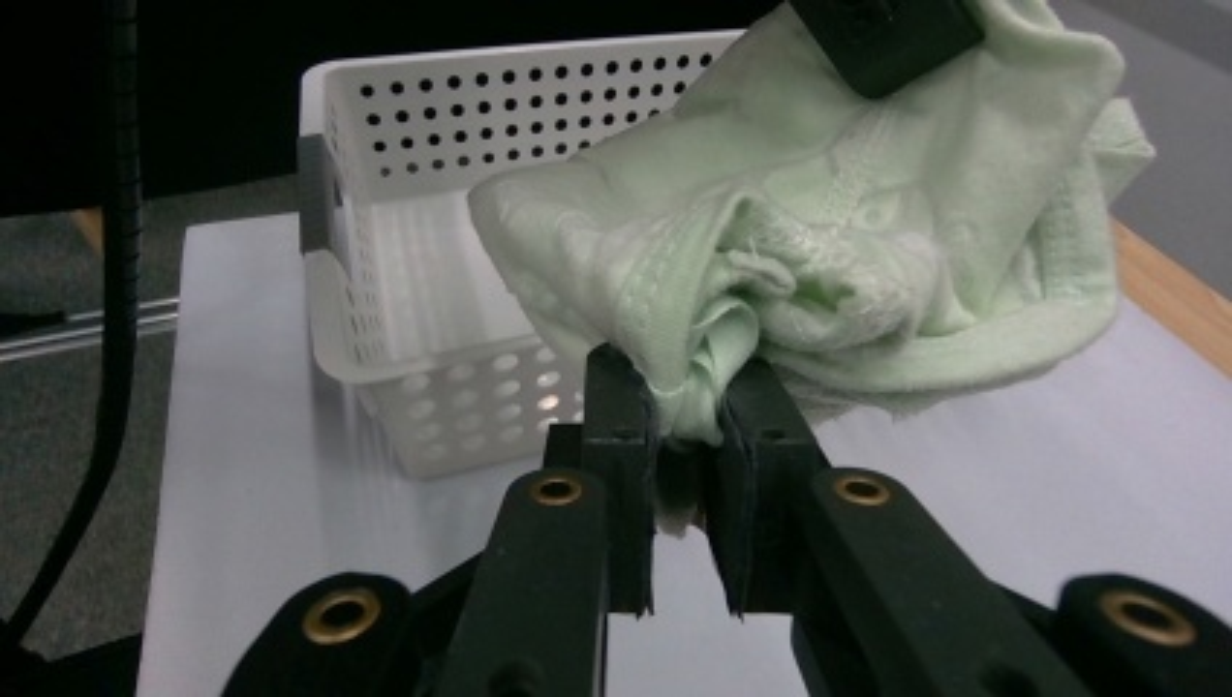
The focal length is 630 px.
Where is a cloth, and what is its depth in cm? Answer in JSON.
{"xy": [826, 230], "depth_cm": 9.0}
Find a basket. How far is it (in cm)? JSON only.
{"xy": [422, 123], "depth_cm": 34.5}
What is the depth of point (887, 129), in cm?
10.9
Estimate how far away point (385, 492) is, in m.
0.25
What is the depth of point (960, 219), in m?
0.10
